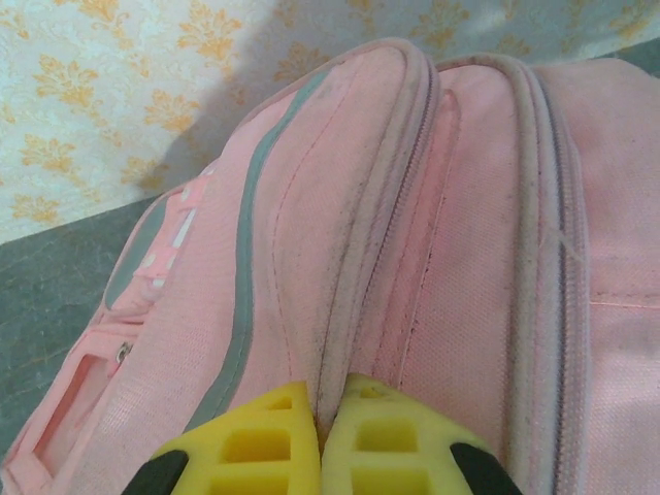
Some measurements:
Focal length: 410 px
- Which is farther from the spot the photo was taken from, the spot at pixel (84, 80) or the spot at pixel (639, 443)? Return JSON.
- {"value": "spot at pixel (84, 80)"}
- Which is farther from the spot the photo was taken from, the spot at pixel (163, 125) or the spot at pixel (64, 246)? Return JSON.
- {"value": "spot at pixel (64, 246)"}
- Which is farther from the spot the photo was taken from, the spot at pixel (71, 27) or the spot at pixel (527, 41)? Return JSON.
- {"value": "spot at pixel (527, 41)"}
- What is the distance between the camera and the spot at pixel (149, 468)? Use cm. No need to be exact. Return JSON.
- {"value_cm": 6}
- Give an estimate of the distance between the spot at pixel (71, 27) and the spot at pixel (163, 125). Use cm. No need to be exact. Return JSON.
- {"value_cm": 12}
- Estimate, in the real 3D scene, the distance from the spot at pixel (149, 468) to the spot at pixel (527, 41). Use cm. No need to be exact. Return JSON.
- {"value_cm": 51}
